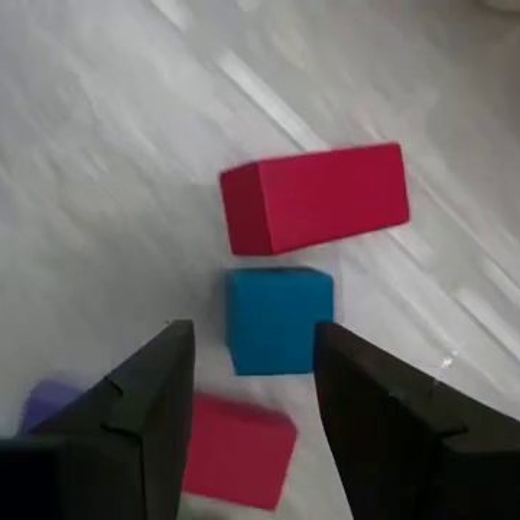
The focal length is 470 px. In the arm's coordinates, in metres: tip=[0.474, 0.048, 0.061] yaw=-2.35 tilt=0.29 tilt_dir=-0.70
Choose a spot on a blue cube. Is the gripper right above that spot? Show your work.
Blue cube: at (279, 321)
Spot straight below the gripper: (252, 314)
Error right in the image ≈ 0.008 m
Error up in the image ≈ -0.002 m
Image right, in the arm's axes = (cos(yaw), sin(yaw)) = (cos(-2.35), sin(-2.35)) = (-0.703, -0.711)
Image up, in the arm's axes = (-sin(yaw), cos(yaw)) = (0.711, -0.703)
Move = error right × image right + error up × image up = 0.008 × (-0.703, -0.711) + (-0.002) × (0.711, -0.703) = (-0.007, -0.004) m
New position = tip + move = (0.474, 0.048) + (-0.007, -0.004) = (0.467, 0.044) m
Distance to move = √((-0.007)² + (-0.004)²) = 0.008 m
Lined up (within 0.02 m)? 0.008 < 0.02, so yes
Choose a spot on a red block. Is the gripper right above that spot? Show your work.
Red block: at (314, 195)
Spot straight below the gripper: (252, 314)
Error right in the image ≈ 0.020 m
Error up in the image ≈ 0.035 m
Image right, in the arm's axes = (cos(yaw), sin(yaw)) = (cos(-2.35), sin(-2.35)) = (-0.703, -0.711)
Image up, in the arm's axes = (-sin(yaw), cos(yaw)) = (0.711, -0.703)
Move = error right × image right + error up × image up = 0.020 × (-0.703, -0.711) + 0.035 × (0.711, -0.703) = (0.011, -0.039) m
New position = tip + move = (0.474, 0.048) + (0.011, -0.039) = (0.485, 0.009) m
Distance to move = √(0.011² + (-0.039)²) = 0.041 m
Lined up (within 0.02 m)? 0.041 ≥ 0.02, so no
